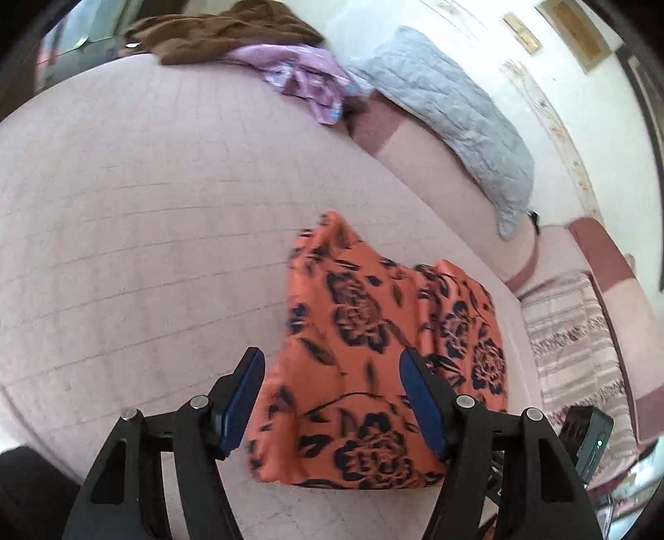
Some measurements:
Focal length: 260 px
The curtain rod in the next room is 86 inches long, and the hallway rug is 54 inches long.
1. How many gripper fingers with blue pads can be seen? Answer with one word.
Two
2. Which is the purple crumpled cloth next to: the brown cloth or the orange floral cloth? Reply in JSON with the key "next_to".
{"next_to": "brown cloth"}
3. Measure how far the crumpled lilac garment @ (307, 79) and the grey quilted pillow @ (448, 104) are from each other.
roughly 32.8 cm
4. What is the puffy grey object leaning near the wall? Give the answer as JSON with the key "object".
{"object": "pillow"}
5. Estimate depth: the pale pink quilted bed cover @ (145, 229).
roughly 15.4 cm
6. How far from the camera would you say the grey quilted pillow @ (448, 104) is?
roughly 44.9 cm
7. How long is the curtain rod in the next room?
The curtain rod is 86 inches long.
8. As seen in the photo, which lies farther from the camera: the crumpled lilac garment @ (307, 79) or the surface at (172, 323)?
the crumpled lilac garment @ (307, 79)
